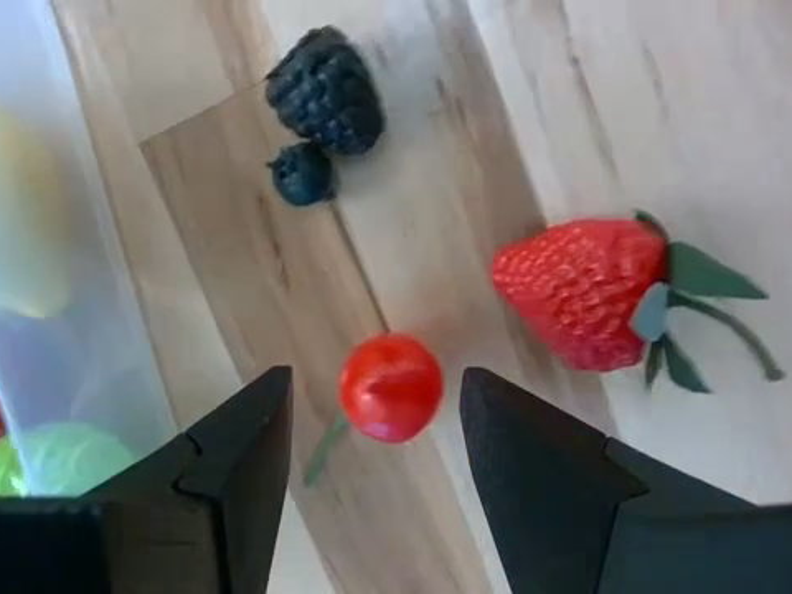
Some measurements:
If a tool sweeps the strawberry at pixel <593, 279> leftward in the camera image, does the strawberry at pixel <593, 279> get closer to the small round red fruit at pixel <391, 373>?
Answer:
Yes.
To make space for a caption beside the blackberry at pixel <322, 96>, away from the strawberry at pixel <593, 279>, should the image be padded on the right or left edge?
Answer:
Left.
